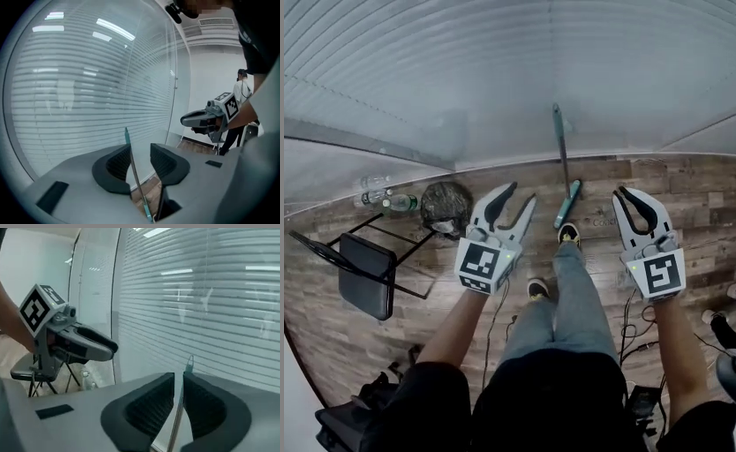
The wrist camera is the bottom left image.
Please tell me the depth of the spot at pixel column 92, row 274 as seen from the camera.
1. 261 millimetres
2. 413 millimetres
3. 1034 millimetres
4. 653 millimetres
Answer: 3
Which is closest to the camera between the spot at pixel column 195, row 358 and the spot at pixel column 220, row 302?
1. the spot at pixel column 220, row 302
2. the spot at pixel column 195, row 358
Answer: 1
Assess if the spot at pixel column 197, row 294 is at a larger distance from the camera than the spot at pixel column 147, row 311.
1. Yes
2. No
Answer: 2
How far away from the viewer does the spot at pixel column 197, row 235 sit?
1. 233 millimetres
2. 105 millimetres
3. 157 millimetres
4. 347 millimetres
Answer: 1
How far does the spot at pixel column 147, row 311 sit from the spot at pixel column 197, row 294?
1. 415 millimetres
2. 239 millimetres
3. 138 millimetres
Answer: 2
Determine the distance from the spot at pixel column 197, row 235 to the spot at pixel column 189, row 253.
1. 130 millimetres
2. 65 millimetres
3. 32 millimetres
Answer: 2
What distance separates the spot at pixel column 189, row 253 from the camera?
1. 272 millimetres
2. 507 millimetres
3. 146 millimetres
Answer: 1
